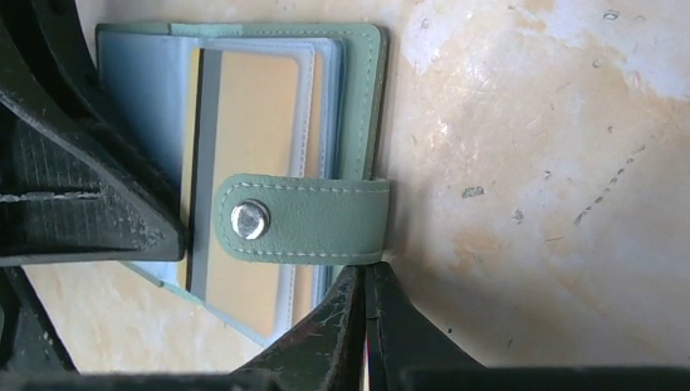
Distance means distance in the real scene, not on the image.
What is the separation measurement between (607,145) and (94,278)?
0.25 metres

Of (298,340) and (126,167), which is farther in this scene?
(126,167)

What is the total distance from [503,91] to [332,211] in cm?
5.0

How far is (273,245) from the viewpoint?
13.9 centimetres

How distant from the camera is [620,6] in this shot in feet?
0.34

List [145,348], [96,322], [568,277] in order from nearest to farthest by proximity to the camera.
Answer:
[568,277] → [145,348] → [96,322]

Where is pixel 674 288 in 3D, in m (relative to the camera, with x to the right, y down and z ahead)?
(0.065, 0.018, 0.102)

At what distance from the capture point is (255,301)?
0.17 m

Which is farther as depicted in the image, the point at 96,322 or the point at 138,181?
the point at 96,322

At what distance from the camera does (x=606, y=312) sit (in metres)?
0.11

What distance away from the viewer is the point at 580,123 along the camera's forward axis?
112 mm

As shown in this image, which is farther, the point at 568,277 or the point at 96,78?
the point at 96,78

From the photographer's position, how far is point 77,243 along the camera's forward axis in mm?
197

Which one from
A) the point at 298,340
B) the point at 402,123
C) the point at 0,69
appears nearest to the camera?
the point at 298,340

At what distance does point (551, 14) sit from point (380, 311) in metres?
0.07

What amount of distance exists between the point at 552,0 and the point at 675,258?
59 mm

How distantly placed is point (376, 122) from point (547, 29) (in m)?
0.05

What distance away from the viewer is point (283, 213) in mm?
136

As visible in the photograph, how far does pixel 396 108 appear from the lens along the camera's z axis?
0.476 ft

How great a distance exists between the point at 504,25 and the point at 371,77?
0.04m

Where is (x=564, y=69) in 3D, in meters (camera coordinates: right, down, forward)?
(0.047, -0.027, 0.114)

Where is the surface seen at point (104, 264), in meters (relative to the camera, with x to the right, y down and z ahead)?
(-0.115, 0.033, 0.271)

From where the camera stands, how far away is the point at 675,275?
102 mm
